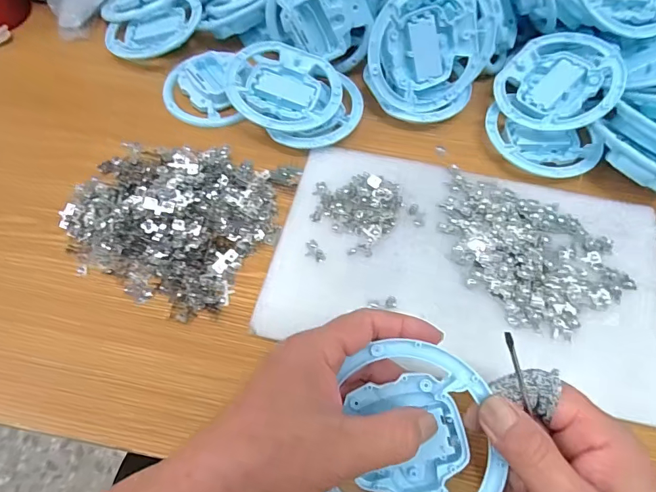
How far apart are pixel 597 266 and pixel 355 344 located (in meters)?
0.237

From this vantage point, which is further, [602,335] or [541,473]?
[602,335]

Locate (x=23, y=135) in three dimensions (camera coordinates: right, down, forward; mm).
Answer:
(-449, -162, 632)

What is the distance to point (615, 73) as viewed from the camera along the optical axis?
0.381 meters

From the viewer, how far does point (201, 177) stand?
0.368 m

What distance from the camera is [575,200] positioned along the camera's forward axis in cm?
38.5

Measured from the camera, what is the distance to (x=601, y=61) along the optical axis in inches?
15.45

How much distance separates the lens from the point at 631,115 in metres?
0.382

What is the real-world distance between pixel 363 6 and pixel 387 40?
0.163ft

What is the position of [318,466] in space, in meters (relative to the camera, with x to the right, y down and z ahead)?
(-0.004, 0.098, 0.190)

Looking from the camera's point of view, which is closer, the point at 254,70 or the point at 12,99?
the point at 254,70

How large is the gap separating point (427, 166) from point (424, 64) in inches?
3.82

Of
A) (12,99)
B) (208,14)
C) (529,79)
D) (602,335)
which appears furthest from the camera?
(12,99)

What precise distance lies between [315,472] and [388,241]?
0.200m

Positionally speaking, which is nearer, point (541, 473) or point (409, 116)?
point (541, 473)

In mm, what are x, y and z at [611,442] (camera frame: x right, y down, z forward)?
(133, 92, 201)

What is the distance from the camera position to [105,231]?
0.348 metres

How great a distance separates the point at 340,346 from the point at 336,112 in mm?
251

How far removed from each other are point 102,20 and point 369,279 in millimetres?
440

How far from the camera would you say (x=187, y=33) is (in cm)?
44.9

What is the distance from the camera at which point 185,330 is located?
0.320m

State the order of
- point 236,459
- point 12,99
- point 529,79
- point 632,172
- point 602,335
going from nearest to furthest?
point 236,459 → point 602,335 → point 632,172 → point 529,79 → point 12,99

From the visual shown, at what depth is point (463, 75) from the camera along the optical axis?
40.5 centimetres
